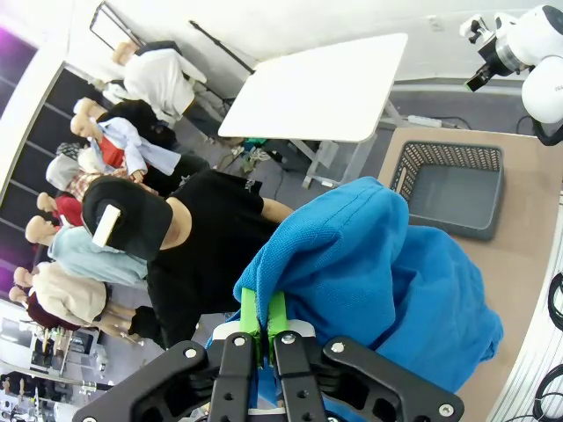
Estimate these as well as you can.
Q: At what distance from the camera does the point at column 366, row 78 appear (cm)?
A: I'd say 122 centimetres.
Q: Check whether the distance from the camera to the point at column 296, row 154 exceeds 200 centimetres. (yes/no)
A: yes
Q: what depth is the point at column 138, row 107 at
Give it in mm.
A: Roughly 2195 millimetres.
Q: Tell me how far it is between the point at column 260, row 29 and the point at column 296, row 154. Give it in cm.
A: It comes to 107 centimetres.
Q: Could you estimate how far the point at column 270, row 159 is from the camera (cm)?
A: It's about 292 centimetres away.
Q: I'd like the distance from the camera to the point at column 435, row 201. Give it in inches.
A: I'd estimate 34 inches.
